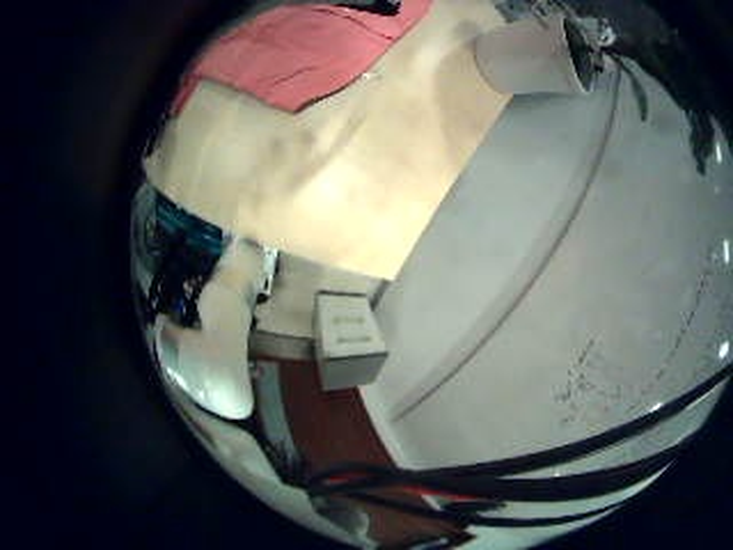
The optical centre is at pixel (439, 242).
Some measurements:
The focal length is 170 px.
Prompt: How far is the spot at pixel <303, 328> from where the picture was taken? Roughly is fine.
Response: 114 cm

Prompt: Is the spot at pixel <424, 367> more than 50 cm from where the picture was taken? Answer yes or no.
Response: yes

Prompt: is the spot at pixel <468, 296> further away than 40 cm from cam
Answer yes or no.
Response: yes

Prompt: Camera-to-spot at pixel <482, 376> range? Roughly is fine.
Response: 62 cm

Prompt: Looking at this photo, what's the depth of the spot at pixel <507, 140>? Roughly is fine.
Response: 87 cm

